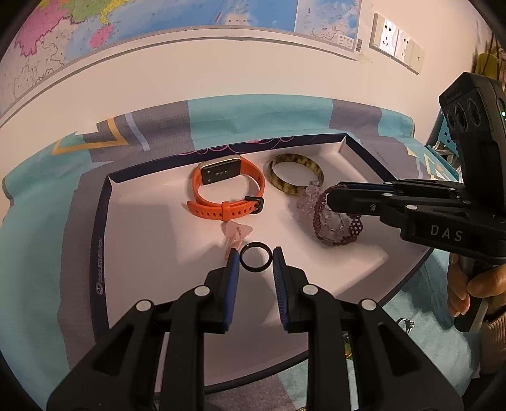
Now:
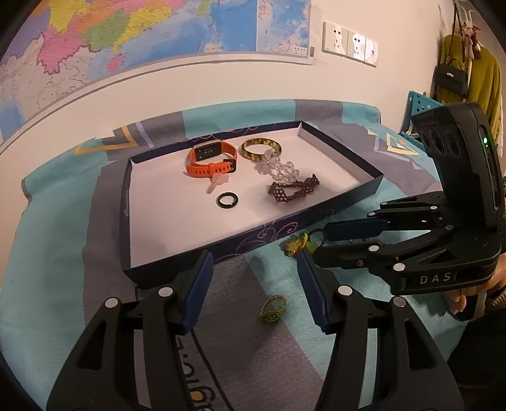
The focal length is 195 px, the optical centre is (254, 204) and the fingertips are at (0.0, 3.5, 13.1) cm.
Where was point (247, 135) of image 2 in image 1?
[278, 149]
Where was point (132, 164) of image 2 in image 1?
[112, 184]
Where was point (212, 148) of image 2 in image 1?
[228, 167]
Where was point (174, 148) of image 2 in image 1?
[172, 163]
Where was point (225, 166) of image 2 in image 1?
[248, 208]
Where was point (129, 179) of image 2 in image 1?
[106, 210]
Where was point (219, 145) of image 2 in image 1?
[237, 164]
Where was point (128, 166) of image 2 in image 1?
[105, 187]
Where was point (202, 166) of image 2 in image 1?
[212, 206]
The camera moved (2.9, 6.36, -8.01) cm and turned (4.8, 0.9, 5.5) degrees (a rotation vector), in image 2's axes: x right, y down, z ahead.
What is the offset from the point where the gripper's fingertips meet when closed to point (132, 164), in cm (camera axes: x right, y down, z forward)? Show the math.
In image 1: (112, 184)
Lens distortion: too large to triangulate
Depth by eye: about 23.2 cm
Right of the camera: about -17.2 cm
Down from the camera: about -5.6 cm
Offset = (right, down, depth) - fingertips = (-17.2, -5.6, 23.2) - (0.0, 3.5, 13.1) = (-17.2, -9.1, 10.1) cm
Between the fingers? no
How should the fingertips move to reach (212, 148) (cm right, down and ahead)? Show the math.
In image 1: (228, 167)
Lens distortion: too large to triangulate
Depth by eye: about 26.6 cm
Right of the camera: about -5.9 cm
Down from the camera: about -8.0 cm
Offset = (right, down, depth) - fingertips = (-5.9, -8.0, 26.6) - (0.0, 3.5, 13.1) = (-5.9, -11.5, 13.5) cm
Between the fingers? no
